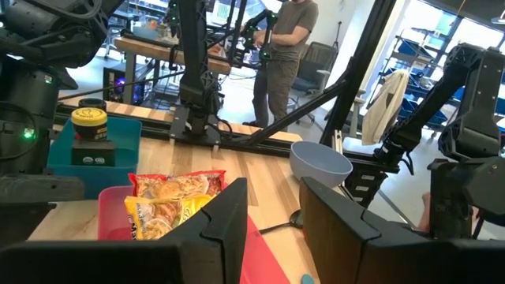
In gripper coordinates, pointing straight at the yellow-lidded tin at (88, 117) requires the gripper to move down.
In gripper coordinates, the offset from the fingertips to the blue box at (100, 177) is 24.3 centimeters to the left, 12.3 centimeters down and 24.6 centimeters forward.
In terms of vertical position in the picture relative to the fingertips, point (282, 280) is further down.
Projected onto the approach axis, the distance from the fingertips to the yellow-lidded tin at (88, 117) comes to 30.6 centimeters.
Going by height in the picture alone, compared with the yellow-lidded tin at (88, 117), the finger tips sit lower.
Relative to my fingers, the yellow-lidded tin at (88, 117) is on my left.
